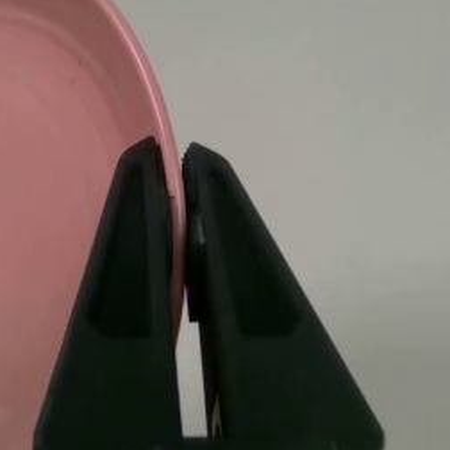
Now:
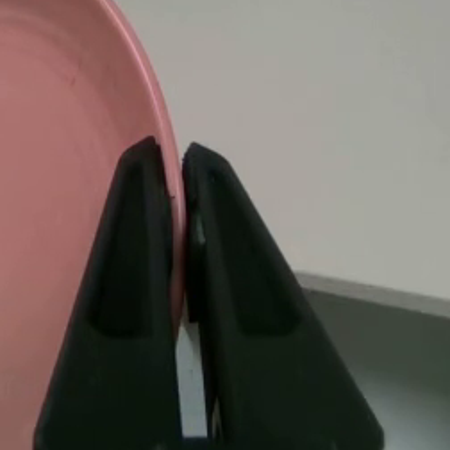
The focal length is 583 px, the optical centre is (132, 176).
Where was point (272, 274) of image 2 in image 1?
on the gripper
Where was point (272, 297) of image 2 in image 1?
on the gripper
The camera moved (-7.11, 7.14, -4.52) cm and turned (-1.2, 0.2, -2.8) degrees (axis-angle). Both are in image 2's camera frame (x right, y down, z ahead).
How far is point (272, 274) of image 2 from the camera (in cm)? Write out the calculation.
Match in image 1: it moves with the camera, so can't triangulate
Depth by eye ~ 8.7 cm
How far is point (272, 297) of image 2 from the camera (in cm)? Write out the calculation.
Match in image 1: it moves with the camera, so can't triangulate
Depth by eye ~ 8.5 cm
